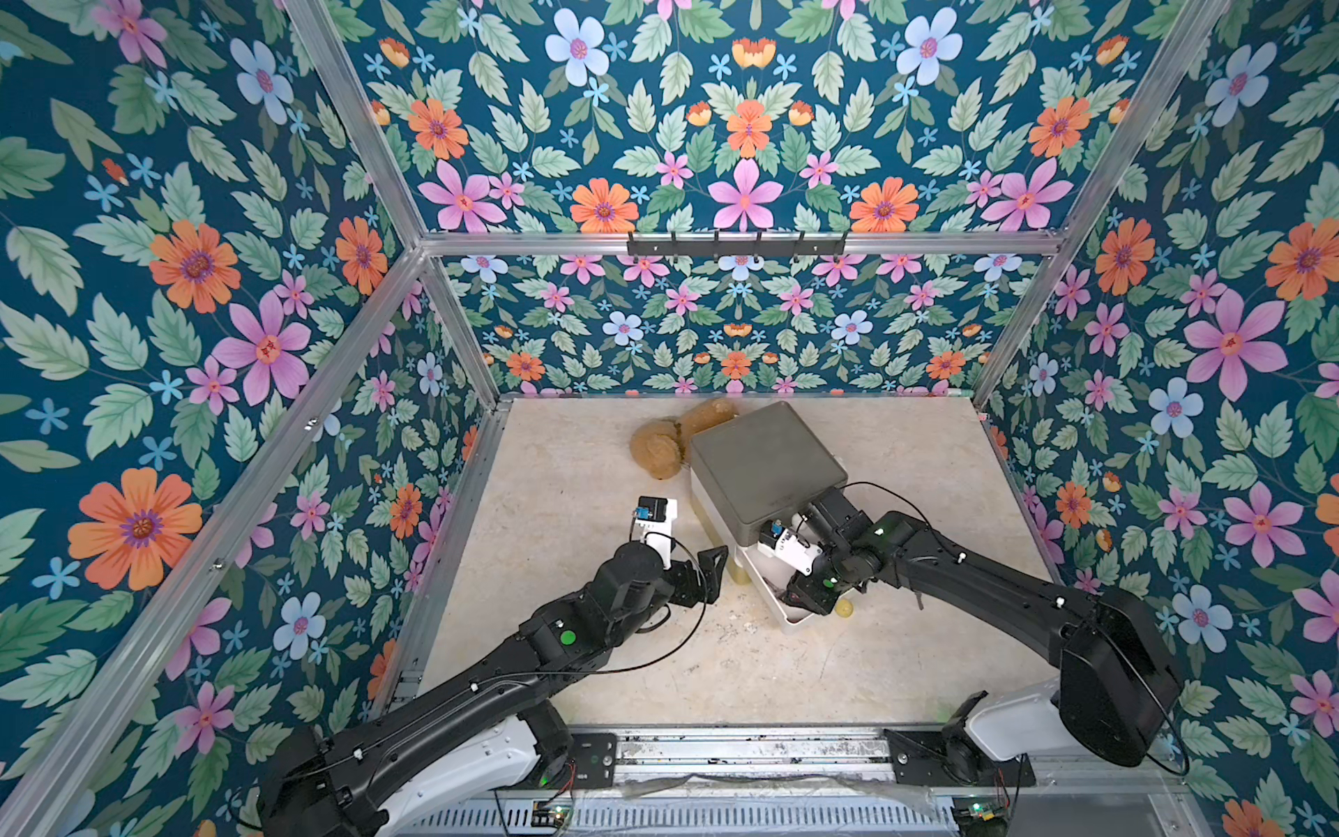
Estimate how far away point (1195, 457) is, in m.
0.727
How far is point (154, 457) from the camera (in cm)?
52.5
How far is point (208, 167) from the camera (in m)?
0.579
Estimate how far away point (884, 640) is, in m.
0.872
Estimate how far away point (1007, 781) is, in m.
0.727
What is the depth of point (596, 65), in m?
0.744
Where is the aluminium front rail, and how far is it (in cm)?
(685, 781), 73.5 cm
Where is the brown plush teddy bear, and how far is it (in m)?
(662, 446), 0.993 m
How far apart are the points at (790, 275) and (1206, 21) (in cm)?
65.4
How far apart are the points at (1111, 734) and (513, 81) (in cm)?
106.8
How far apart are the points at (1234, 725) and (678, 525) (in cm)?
84.8
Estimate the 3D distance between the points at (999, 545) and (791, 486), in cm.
48.2
